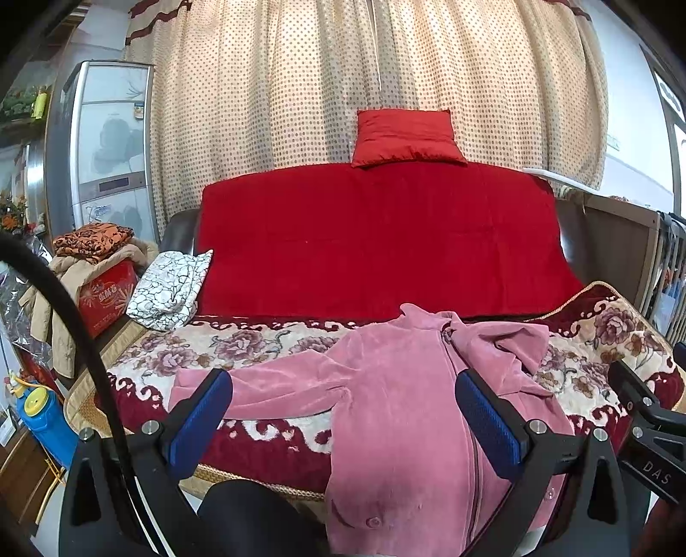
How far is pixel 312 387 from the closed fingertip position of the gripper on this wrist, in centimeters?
33.7

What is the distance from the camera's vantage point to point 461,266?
72.0cm

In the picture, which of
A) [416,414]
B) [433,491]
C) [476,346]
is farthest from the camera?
[476,346]

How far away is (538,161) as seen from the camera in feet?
2.700

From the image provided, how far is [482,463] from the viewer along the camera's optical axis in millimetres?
281

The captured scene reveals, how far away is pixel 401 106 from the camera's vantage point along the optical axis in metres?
0.929

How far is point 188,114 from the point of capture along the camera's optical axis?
91.4 cm

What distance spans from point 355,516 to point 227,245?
2.963 feet

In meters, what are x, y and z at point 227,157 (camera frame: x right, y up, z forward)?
(-0.539, 0.647, 1.029)

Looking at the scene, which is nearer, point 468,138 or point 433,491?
point 433,491

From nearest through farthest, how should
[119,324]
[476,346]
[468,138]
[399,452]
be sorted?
1. [399,452]
2. [476,346]
3. [119,324]
4. [468,138]

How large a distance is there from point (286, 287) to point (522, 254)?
764 millimetres

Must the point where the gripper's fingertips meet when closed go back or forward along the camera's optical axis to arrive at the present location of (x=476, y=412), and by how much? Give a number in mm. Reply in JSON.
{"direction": "back", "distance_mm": 43}

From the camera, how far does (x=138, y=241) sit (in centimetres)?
77.8

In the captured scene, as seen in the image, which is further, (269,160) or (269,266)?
(269,160)

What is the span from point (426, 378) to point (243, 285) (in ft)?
2.121

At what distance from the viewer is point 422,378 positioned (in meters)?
0.439

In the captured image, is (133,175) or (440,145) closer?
(440,145)

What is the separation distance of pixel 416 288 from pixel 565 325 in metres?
0.495

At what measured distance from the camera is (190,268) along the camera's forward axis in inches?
33.23

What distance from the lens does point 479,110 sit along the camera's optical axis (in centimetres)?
83.0

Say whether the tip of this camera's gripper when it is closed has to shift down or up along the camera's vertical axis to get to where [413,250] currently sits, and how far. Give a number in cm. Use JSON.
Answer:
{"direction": "up", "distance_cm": 16.9}

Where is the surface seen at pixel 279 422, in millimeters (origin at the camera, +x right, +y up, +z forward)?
(-104, -213, 393)

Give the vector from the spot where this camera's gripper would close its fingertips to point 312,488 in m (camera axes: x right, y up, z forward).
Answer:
(-0.044, -0.253, 0.180)

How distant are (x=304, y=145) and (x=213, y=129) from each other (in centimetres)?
47.3

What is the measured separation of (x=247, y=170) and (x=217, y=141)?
0.761ft

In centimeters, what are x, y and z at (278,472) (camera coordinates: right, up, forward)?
(-9.8, -27.2, 32.7)
